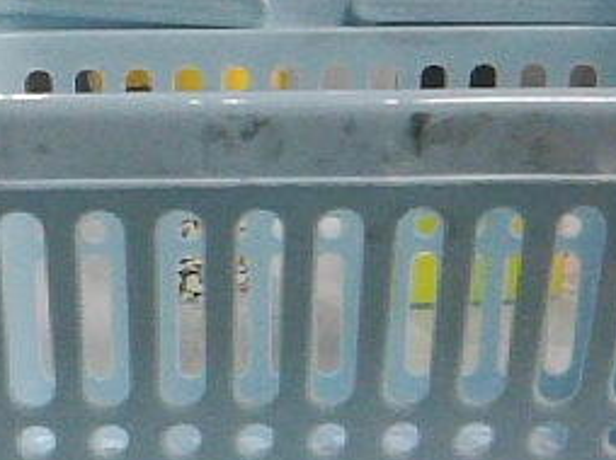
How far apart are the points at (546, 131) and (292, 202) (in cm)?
6.0
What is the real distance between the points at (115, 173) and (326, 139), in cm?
4.6
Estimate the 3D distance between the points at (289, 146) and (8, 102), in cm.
6.0
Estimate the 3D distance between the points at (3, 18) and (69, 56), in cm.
2.9
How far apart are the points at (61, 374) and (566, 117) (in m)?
0.135
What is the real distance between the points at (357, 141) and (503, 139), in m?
0.031
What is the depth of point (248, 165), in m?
0.257
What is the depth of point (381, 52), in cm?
45.8
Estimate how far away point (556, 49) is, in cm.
45.8
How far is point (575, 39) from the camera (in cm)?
45.8
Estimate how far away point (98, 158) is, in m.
0.256
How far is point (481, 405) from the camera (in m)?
0.306
